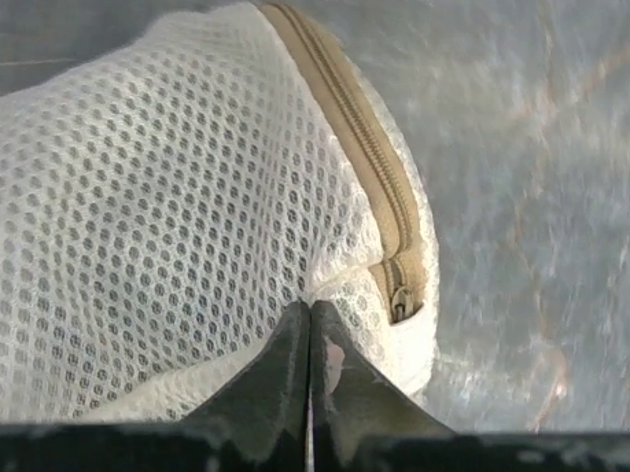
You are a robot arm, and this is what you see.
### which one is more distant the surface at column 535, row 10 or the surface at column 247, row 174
the surface at column 535, row 10

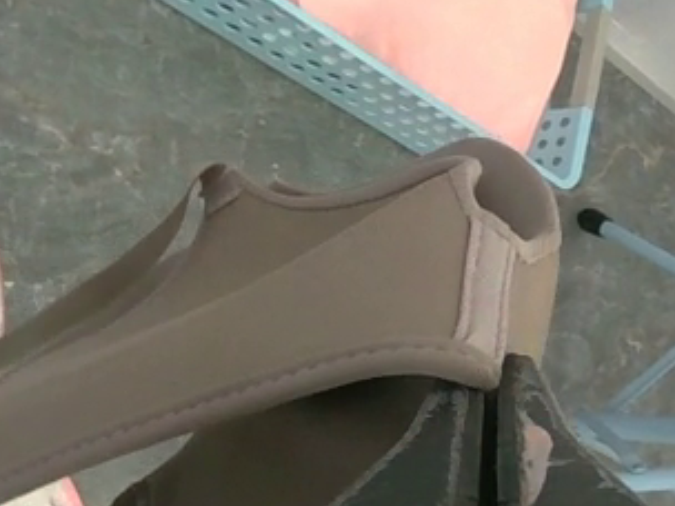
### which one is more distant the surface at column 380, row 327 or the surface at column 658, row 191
the surface at column 658, row 191

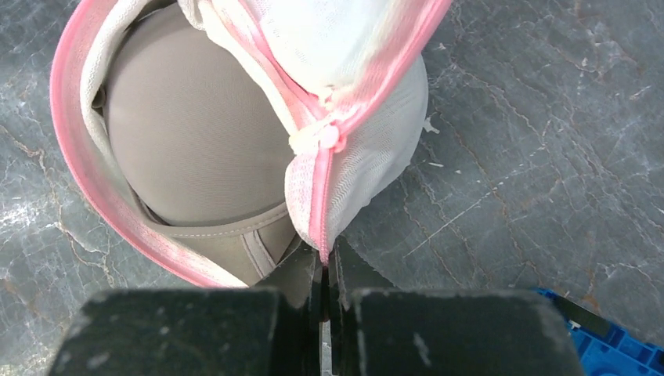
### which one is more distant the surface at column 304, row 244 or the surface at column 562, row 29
the surface at column 562, row 29

